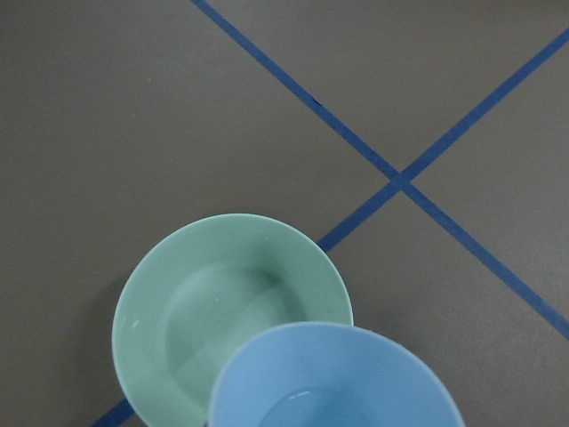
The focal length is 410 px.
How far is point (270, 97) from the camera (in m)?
0.33
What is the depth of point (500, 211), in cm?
29.9
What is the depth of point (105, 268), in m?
0.26
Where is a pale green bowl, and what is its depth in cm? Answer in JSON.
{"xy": [232, 276], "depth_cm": 25.3}
